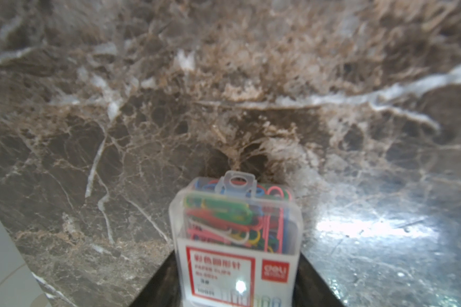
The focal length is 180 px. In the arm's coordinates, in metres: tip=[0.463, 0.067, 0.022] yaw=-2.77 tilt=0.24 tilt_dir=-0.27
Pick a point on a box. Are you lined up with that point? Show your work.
Box: at (243, 277)
Spot straight below the gripper: (235, 259)
Error right in the image ≈ 0.007 m
Error up in the image ≈ 0.013 m (measured in the arm's xy plane; from this camera angle, the point appears below the landing spot)
Image right, in the arm's axes = (cos(yaw), sin(yaw)) = (cos(-2.77), sin(-2.77)) = (-0.932, -0.363)
Image up, in the arm's axes = (-sin(yaw), cos(yaw)) = (0.363, -0.932)
Move = error right × image right + error up × image up = 0.007 × (-0.932, -0.363) + 0.013 × (0.363, -0.932) = (-0.002, -0.015) m
New position = tip + move = (0.463, 0.067) + (-0.002, -0.015) = (0.461, 0.052) m
Length of the move = √((-0.002)² + (-0.015)²) = 0.015 m
Lined up (within 0.02 m)? 0.015 < 0.02, so yes
